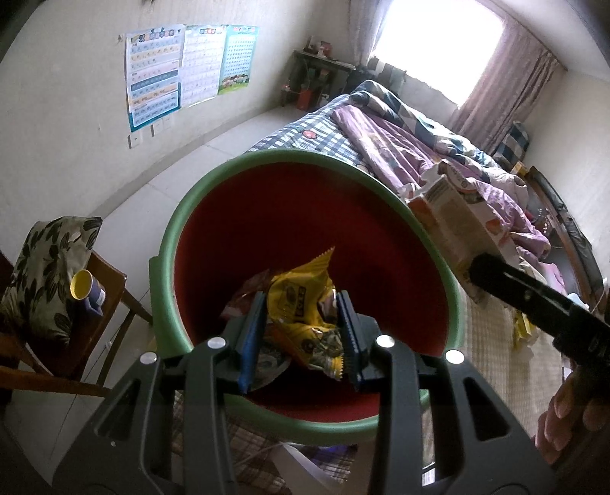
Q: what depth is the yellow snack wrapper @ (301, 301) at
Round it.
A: 0.1 metres.
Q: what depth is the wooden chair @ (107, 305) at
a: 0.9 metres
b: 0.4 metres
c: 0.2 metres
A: b: 0.4 metres
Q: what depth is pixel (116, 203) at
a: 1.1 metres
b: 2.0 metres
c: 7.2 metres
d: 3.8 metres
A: a: 1.1 metres
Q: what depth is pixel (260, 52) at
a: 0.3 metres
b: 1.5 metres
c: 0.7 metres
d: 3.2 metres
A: b: 1.5 metres
